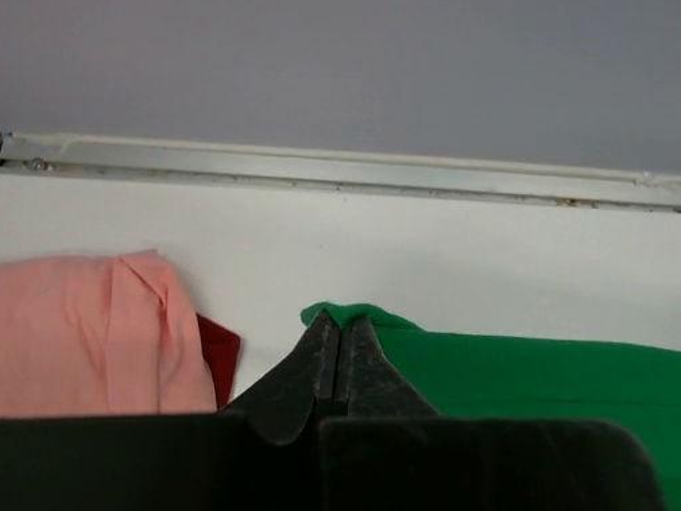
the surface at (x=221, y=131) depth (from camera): 46.6 centimeters.
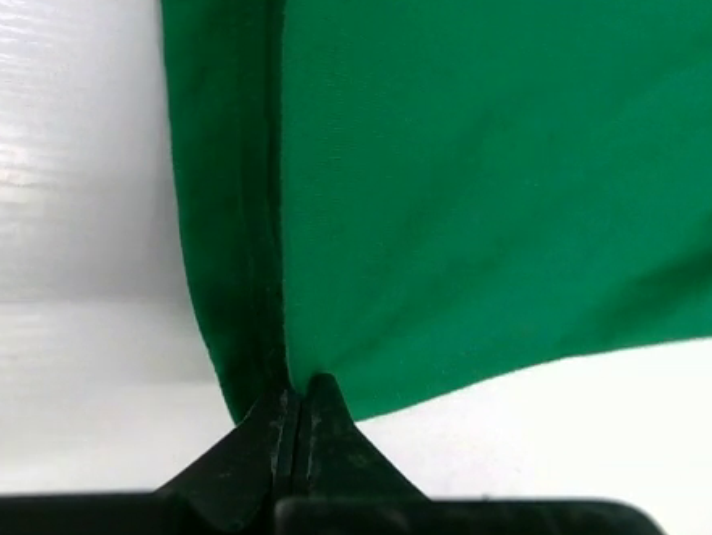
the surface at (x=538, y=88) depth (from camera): 16.4 centimeters.
